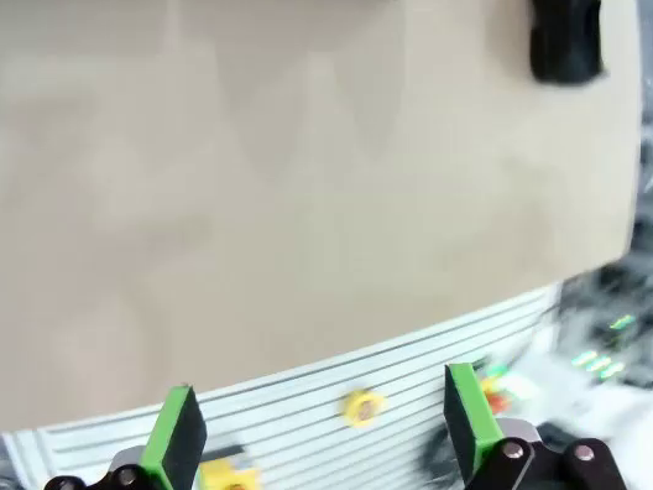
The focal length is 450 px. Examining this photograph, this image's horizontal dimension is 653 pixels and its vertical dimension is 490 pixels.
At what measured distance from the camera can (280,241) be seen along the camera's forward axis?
39.4cm

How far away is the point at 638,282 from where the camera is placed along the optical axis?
227.9cm

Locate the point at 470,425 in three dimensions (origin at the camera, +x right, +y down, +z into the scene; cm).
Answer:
(3.8, 4.7, 10.7)

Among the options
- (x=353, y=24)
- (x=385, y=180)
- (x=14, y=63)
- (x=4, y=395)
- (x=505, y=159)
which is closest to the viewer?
(x=14, y=63)

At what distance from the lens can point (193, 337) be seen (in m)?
0.369

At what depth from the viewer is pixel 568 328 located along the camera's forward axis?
2.675 metres

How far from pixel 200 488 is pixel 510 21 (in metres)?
0.724

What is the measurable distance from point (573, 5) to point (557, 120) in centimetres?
18.6

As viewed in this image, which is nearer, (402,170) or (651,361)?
(402,170)

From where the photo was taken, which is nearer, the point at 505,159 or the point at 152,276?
the point at 152,276

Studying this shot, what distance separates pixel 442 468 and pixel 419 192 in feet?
2.053

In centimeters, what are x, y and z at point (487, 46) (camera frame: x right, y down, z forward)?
(19.3, -23.8, 47.8)

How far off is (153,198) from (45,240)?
91 mm

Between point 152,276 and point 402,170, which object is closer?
point 152,276

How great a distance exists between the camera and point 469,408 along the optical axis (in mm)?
113

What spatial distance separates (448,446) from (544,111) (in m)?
0.639

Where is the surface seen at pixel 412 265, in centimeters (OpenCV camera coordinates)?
(9.4, 2.2, 48.7)

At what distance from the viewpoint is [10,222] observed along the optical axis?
0.884ft

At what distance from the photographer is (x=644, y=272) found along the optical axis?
2.224 m

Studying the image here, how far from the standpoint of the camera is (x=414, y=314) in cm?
50.8

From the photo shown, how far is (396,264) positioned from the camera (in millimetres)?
474

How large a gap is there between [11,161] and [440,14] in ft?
1.414

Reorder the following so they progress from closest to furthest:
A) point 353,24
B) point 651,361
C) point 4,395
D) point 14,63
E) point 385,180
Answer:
point 14,63, point 4,395, point 353,24, point 385,180, point 651,361
